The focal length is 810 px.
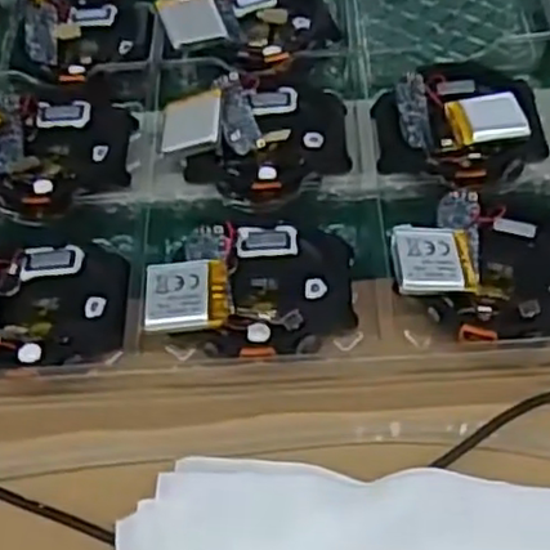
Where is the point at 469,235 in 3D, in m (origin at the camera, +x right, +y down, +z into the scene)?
(0.058, -0.012, 0.239)

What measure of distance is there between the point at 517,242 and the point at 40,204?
0.495 ft

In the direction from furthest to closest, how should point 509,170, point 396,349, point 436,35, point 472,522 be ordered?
point 436,35 → point 509,170 → point 396,349 → point 472,522

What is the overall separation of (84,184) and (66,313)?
4.6 cm

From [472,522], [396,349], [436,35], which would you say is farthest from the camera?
[436,35]

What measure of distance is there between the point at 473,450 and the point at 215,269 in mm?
86

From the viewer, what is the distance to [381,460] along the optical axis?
8.46 inches

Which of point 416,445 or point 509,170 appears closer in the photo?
point 416,445

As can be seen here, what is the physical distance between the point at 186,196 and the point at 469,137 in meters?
0.094

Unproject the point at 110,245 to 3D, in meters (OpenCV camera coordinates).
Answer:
(-0.052, -0.009, 0.258)

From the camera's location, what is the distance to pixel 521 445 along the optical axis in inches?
8.38

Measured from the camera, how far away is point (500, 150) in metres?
0.257

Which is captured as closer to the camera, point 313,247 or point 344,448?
point 344,448

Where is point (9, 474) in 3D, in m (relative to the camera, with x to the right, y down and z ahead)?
(-0.073, 0.055, 0.224)

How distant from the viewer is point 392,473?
0.212 metres

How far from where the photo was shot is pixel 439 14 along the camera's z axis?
1.026ft

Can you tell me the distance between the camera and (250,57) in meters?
0.291

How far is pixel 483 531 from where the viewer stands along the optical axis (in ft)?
0.661

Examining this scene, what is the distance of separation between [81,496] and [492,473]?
0.110 meters

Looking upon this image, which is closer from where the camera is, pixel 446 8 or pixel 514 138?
pixel 514 138

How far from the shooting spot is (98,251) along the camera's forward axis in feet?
0.839

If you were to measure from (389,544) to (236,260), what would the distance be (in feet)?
0.306

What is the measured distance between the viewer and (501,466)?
0.690ft
